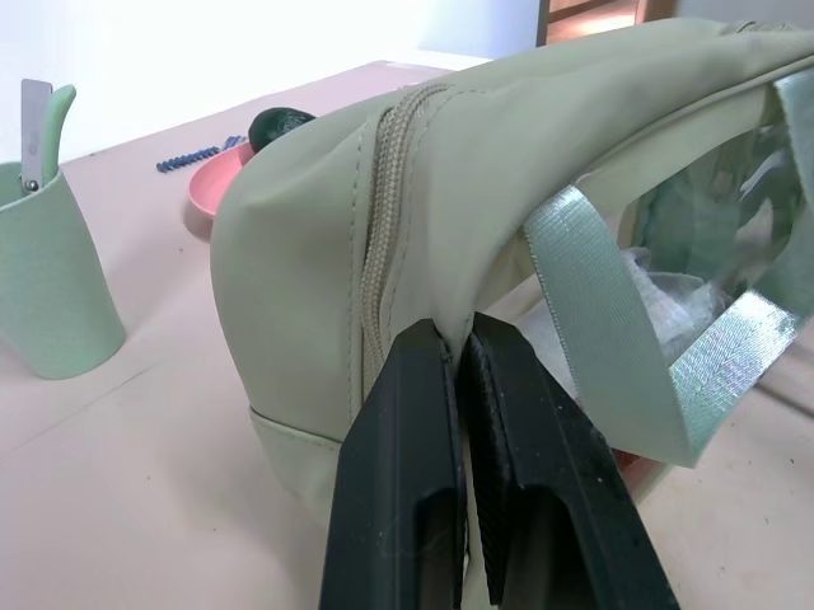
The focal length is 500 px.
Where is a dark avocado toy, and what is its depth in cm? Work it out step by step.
Position in the image: (272, 123)
Endpoints: (250, 138), (297, 110)
Size in pixels = √((297 − 250)² + (138 − 110)²) = 55 px
True size ≈ 5.0 cm
Depth = focal length × true size / size in pixels = 500 × 5.0 / 55 = 45.5 cm
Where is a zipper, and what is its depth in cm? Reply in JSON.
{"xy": [397, 126], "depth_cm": 10.6}
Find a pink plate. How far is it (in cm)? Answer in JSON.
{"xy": [210, 183], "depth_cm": 44.6}
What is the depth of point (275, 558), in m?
0.190
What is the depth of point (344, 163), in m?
0.110
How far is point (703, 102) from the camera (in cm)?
13.8
